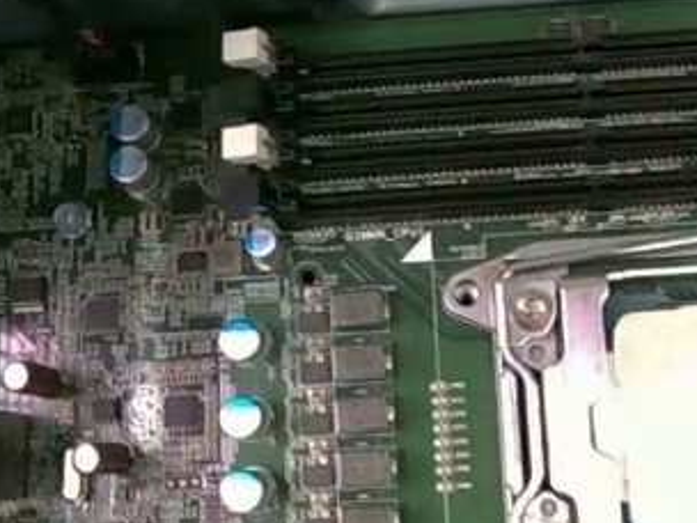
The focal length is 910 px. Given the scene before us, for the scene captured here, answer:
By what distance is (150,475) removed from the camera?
18.3cm

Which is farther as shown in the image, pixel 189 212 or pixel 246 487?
pixel 189 212

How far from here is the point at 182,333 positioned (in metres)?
0.189

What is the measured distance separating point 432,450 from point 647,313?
0.050 m

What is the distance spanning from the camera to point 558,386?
171mm

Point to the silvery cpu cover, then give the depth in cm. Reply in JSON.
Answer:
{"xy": [560, 418], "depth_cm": 17.0}

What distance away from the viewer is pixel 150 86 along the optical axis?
203 mm

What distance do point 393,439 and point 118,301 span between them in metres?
0.064

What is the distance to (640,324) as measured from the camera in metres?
0.169

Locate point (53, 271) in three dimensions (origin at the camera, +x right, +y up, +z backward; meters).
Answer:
(-0.061, -0.002, -0.196)

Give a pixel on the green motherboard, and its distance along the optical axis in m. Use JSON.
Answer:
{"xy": [397, 462], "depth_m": 0.177}

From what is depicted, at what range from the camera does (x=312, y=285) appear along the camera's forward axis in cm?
18.7

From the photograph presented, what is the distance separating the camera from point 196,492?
18.1 centimetres

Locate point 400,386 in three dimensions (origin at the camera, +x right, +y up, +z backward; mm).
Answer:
(10, -25, -181)

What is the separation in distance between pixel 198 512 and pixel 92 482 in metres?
0.022

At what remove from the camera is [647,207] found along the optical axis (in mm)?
182

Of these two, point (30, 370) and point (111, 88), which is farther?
point (111, 88)
